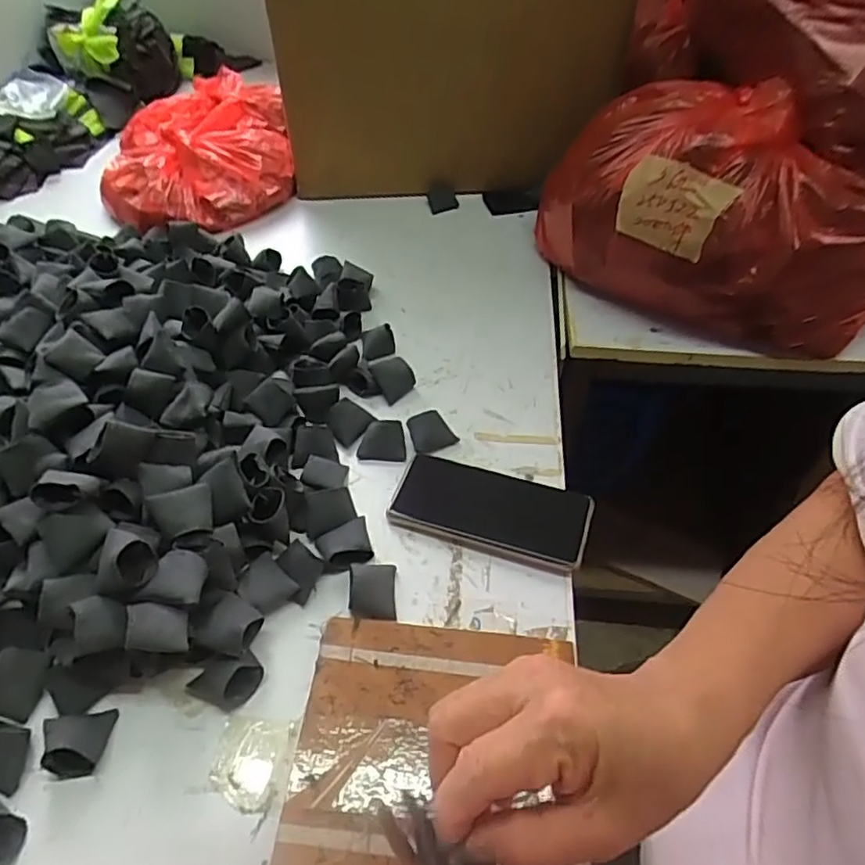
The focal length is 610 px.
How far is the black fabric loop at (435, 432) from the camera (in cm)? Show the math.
Edges: (414, 450), (455, 434)
Real size ≈ 4.1 cm
Size in pixels = √((455 - 414)² + (450 - 434)²) = 44 px
Distance = focal length · real size / size in pixels = 610 · 4.1 / 44 = 56.8 cm
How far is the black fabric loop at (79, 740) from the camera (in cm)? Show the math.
Edges: (43, 724), (115, 724)
Real size ≈ 4.6 cm
Size in pixels = 115 - 43 = 72 px
Distance = focal length · real size / size in pixels = 610 · 4.6 / 72 = 39.0 cm
